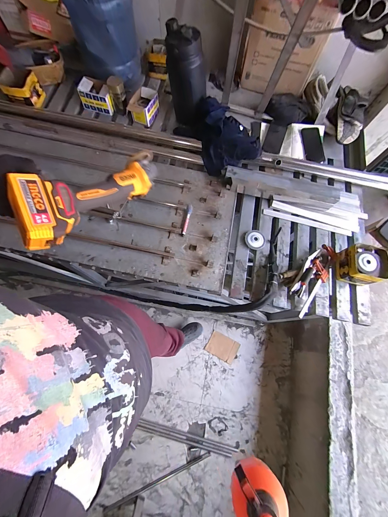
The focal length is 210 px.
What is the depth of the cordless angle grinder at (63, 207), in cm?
45.1
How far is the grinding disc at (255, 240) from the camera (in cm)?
77.9
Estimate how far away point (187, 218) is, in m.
0.761
